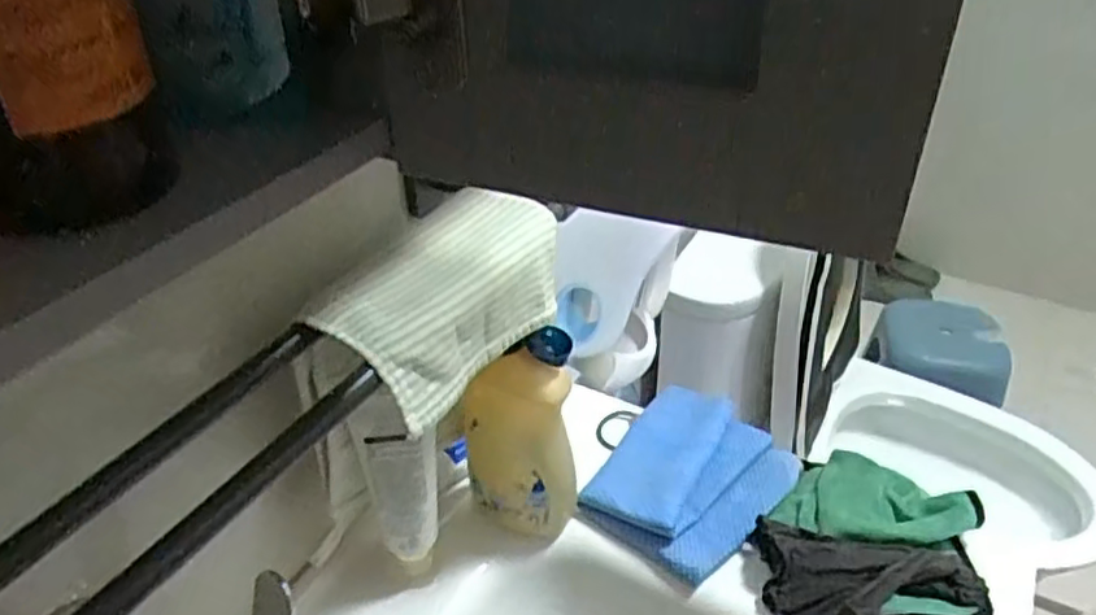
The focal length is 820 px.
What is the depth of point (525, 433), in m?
0.582
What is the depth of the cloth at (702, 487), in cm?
68.1
